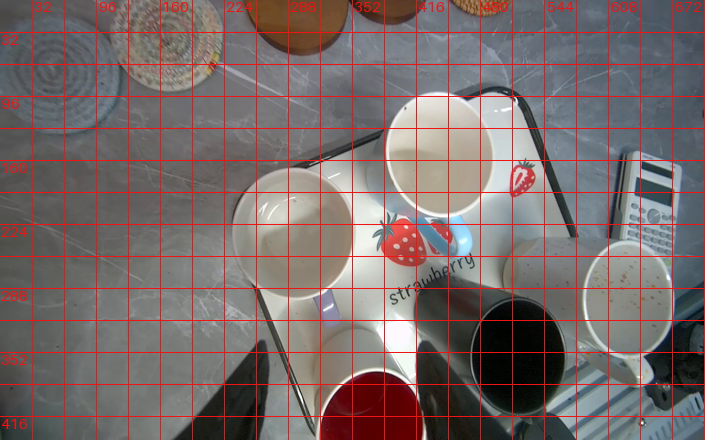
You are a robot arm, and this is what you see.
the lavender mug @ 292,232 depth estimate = 25.8 centimetres.
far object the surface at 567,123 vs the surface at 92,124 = The surface at 567,123.
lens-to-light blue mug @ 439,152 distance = 23.1 centimetres.
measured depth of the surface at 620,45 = 33.2 centimetres.
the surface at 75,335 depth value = 23.2 centimetres.
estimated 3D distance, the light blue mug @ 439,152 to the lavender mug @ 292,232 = 16.2 centimetres.
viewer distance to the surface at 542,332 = 20.2 centimetres.
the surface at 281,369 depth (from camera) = 25.2 centimetres.
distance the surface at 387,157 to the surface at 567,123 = 30.5 centimetres.
